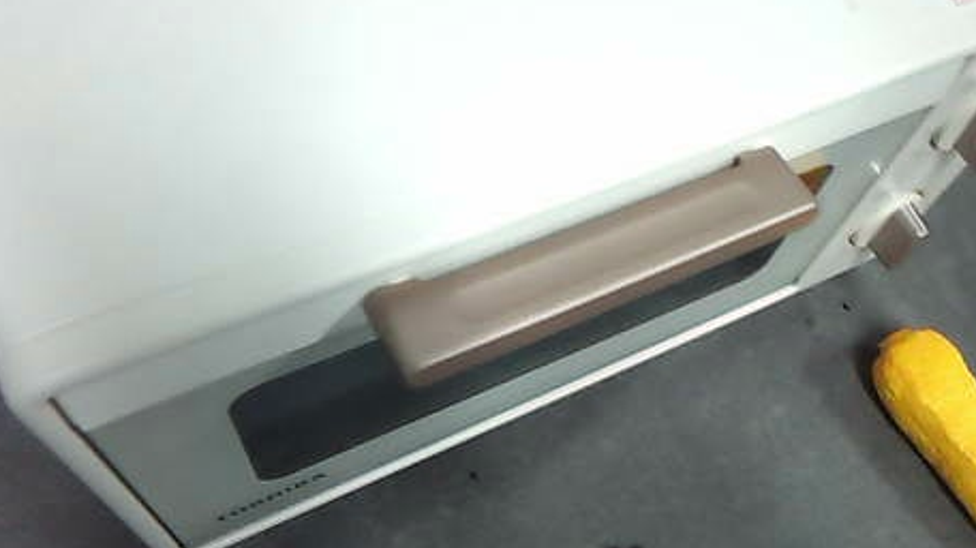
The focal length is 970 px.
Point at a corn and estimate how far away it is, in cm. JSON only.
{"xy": [929, 388], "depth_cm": 46.7}
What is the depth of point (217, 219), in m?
0.24
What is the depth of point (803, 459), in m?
0.48
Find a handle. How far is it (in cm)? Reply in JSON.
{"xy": [448, 324], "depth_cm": 25.5}
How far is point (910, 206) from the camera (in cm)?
42.7
